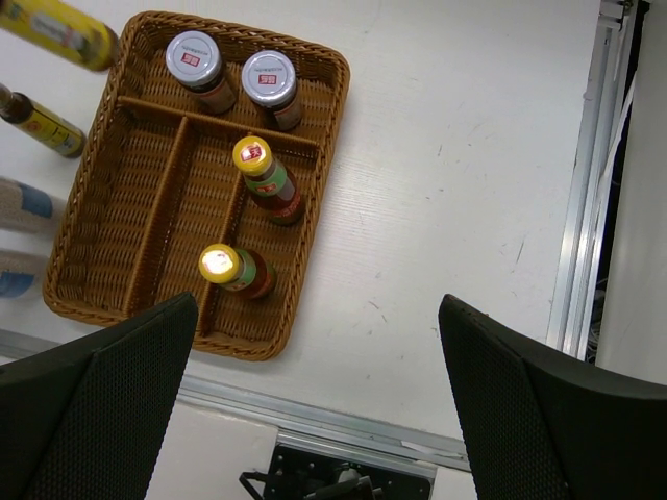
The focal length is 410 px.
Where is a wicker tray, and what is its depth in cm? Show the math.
Pixel: (158, 193)
Edges: (83, 154), (318, 211)
Apparent span = √((318 − 83)² + (211 − 154)²) = 242 px
True span ≈ 29.4 cm
Depth = focal length × true span ÷ apparent span = 410 × 29.4 ÷ 242 = 49.8 cm
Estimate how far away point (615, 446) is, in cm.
5.7
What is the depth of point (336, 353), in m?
0.525
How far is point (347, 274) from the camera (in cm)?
53.7
